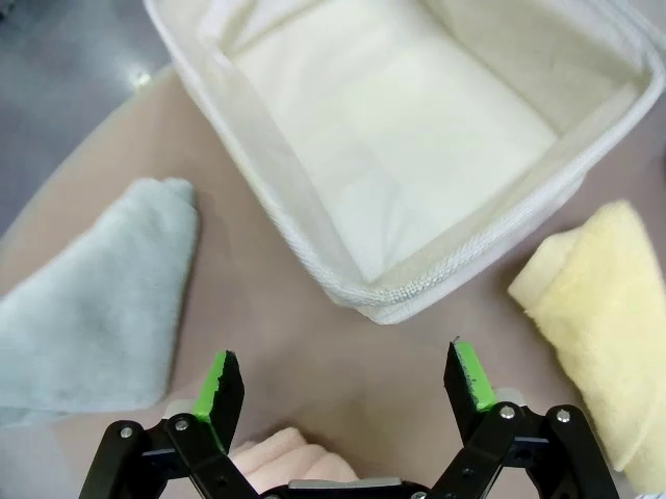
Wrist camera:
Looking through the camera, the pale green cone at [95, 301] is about 21 centimeters away.
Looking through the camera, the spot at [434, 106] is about 27 centimeters away.
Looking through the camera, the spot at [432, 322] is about 26 centimeters away.
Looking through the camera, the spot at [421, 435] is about 25 centimeters away.
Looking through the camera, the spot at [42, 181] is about 146 centimeters away.
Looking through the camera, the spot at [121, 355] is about 23 centimeters away.
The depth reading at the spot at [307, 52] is 29 centimeters.
